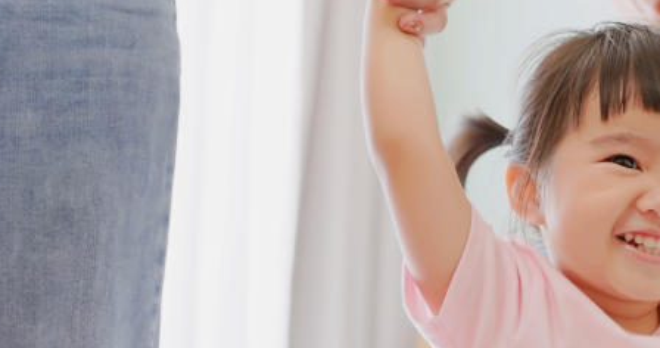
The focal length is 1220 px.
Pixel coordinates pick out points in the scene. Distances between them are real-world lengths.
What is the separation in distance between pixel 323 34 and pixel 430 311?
1.64 metres

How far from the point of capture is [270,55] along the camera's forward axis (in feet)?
8.13

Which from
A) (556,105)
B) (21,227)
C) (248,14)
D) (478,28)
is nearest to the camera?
(21,227)

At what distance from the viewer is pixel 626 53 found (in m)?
1.05

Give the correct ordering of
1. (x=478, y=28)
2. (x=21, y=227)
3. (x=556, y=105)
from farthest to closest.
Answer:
(x=478, y=28)
(x=556, y=105)
(x=21, y=227)

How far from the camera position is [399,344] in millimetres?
2669

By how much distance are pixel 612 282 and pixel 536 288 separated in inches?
2.6

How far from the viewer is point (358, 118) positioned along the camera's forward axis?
8.56ft

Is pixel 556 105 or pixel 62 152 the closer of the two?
pixel 62 152

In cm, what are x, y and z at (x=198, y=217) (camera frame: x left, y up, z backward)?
(24, -8, -229)

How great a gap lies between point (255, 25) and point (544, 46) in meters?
1.36

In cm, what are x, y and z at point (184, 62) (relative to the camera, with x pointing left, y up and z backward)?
(27, 20, -227)

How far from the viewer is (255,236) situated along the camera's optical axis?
2.41 meters

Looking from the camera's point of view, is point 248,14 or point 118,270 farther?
point 248,14

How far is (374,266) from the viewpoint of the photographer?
268cm

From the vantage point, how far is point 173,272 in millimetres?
2241

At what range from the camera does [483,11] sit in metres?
2.84

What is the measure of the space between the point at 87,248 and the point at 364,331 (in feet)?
5.83

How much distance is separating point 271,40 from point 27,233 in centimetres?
165

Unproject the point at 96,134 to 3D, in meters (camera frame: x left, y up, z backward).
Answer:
(0.17, 0.03, -0.90)

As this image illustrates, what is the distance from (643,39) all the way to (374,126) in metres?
0.27

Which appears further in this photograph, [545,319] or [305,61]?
[305,61]

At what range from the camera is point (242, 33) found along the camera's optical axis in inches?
94.4
